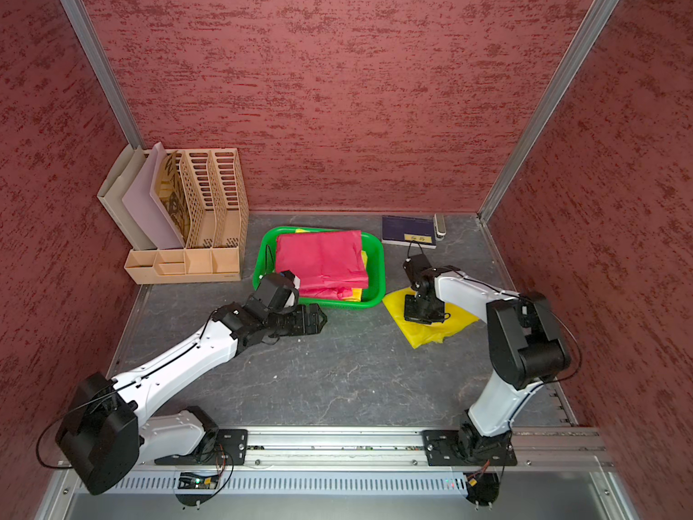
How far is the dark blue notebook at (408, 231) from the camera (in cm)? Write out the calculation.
Physical size ≈ 18.3 cm
Edges: (382, 229), (435, 233)
Size in the image = √((435 − 382)² + (233 − 229)²) = 53 px
Focal length ≈ 330 px
Distance from the camera = focal length × physical size / size in the image = 330 × 18.3 / 53 = 113.9 cm
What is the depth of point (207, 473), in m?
0.730
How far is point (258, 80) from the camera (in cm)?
88.3
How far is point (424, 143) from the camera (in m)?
1.041
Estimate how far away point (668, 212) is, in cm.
62.6
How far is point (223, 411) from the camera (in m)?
0.805
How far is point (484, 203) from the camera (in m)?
1.230
